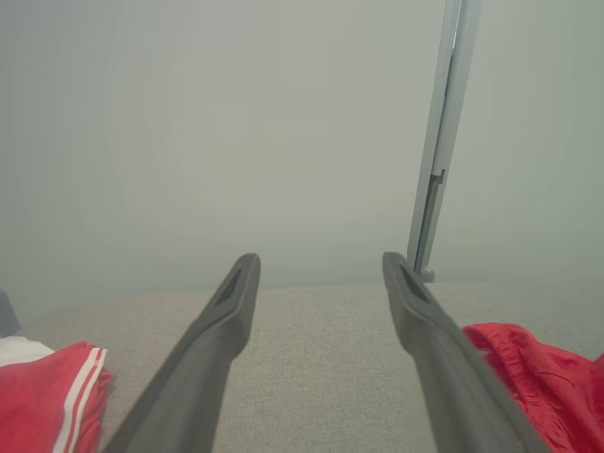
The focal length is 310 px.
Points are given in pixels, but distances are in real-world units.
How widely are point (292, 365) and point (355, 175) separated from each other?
1.583 feet

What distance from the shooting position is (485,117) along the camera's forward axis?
676mm

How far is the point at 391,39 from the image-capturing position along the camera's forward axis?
2.008ft

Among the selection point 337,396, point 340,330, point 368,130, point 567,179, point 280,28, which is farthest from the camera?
point 567,179

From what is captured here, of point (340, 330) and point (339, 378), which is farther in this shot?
point (340, 330)

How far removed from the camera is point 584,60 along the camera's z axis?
63.4 cm

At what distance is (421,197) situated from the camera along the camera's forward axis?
28.88 inches

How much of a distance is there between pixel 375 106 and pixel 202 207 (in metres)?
0.429

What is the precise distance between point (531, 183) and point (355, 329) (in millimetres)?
675

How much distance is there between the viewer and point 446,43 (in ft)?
2.050

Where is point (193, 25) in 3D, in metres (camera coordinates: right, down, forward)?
(-0.194, -0.363, 0.579)

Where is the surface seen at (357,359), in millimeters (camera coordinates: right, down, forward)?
(59, 142, 319)

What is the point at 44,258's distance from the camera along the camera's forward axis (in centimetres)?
69.3

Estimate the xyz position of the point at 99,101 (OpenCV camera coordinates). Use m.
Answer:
(-0.376, -0.232, 0.604)

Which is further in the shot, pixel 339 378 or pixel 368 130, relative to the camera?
pixel 368 130

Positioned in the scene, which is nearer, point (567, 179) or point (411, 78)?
point (411, 78)

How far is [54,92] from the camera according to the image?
58.9 centimetres

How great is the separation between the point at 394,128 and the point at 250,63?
32.1 cm

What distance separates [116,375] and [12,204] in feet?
1.833

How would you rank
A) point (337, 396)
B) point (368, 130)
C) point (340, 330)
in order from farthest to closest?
point (368, 130), point (340, 330), point (337, 396)

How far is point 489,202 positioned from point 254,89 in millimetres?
617

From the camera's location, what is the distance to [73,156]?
2.071ft

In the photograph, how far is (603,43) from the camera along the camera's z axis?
621 mm
